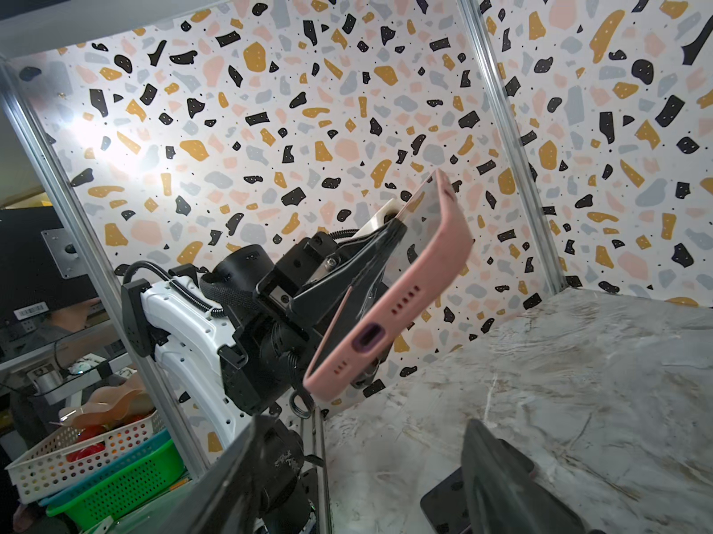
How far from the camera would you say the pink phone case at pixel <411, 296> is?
8 cm.
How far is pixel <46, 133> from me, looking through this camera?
65 cm.
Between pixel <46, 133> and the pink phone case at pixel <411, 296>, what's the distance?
92 cm.
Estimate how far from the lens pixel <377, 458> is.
51 cm.
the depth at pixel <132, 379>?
76 cm.
